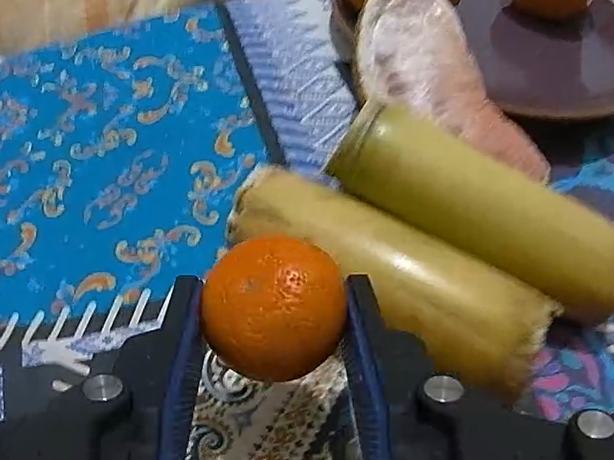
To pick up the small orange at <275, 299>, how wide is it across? around 31 millimeters
